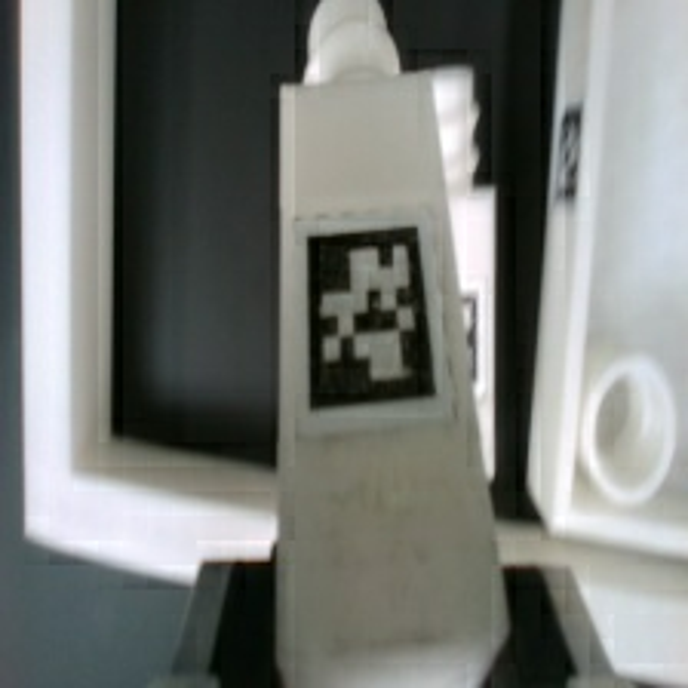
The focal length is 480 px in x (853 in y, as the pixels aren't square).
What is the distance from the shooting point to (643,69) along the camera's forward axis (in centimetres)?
19.8

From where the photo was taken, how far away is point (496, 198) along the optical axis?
201 mm

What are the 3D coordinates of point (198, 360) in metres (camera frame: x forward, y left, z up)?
(0.214, 0.067, -0.006)

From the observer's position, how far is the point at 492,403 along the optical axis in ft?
0.674

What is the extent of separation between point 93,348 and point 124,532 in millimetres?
47

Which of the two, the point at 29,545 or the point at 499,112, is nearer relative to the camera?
the point at 499,112

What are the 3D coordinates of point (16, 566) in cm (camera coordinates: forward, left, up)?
(22.6, 15.5, -6.0)

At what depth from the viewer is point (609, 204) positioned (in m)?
0.202

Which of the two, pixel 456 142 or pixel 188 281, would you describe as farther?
pixel 188 281

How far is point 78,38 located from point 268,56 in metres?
0.075

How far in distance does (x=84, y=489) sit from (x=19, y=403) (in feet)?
0.155

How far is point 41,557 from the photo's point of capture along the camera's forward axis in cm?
22.5

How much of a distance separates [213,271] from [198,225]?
13 millimetres

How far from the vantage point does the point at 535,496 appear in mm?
207

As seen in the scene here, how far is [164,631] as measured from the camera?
0.223m

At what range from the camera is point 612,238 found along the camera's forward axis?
7.98 inches

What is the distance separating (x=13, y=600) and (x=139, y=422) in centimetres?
8.0

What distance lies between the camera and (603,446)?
8.01 inches

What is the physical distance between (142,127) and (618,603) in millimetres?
223

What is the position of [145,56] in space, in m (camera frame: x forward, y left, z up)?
(0.209, 0.087, 0.068)
